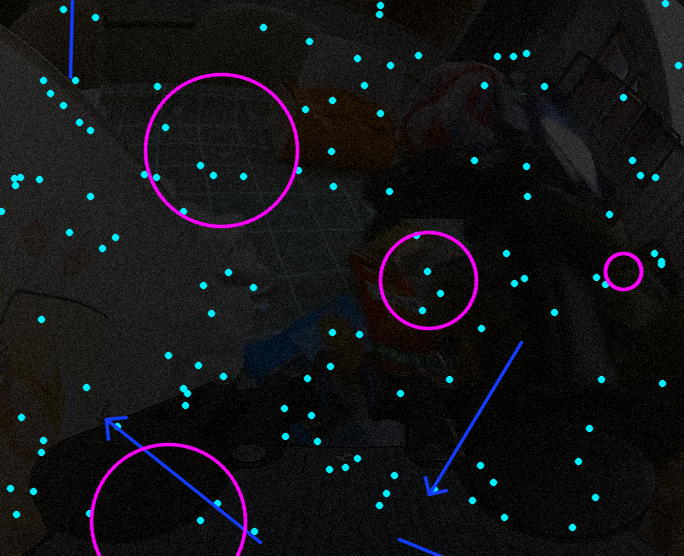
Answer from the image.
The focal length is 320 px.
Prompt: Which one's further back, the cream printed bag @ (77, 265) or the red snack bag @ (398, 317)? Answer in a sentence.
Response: That's the red snack bag.

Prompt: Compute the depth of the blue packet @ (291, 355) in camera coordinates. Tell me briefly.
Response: Roughly 0.195 m from the viewpoint.

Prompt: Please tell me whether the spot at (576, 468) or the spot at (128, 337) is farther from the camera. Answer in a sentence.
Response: The spot at (128, 337) is farther.

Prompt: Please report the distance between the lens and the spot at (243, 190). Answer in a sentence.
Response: The spot at (243, 190) sits about 0.286 m away.

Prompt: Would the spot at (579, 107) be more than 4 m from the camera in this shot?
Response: No.

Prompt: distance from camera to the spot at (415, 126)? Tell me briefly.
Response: Somewhere near 0.438 m.

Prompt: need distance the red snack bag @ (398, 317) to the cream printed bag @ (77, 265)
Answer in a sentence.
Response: My estimate is 0.206 m.

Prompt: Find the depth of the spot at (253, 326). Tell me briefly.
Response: Around 0.212 m.

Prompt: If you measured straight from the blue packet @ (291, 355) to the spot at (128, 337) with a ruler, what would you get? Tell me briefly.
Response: About 0.100 m, straight-line.

